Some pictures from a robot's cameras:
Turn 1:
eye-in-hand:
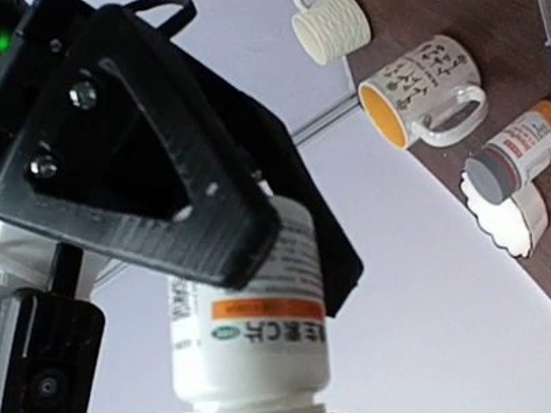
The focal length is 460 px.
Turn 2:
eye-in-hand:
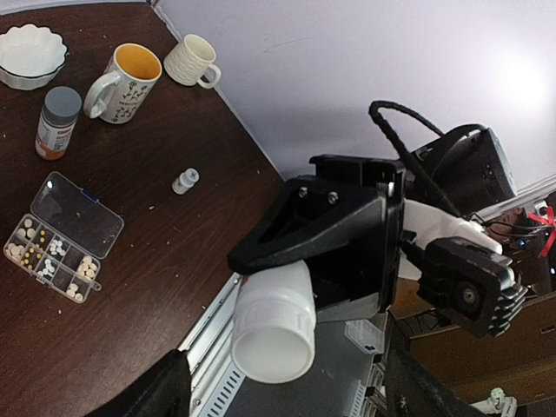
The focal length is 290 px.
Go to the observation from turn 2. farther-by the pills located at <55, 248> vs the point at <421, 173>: 10.1cm.
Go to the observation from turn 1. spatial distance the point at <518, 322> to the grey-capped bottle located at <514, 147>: 40.8cm.
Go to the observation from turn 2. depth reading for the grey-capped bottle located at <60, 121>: 27.4cm.
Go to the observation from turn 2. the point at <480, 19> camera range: 44.1cm.
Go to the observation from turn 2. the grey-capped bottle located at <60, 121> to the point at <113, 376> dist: 33.0cm.
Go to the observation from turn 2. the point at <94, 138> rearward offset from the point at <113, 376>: 10.3cm.
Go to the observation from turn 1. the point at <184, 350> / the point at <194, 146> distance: 4.0cm.
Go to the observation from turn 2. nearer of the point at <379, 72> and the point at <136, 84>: The point at <136, 84>.
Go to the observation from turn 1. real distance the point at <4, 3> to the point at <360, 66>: 68.8cm.
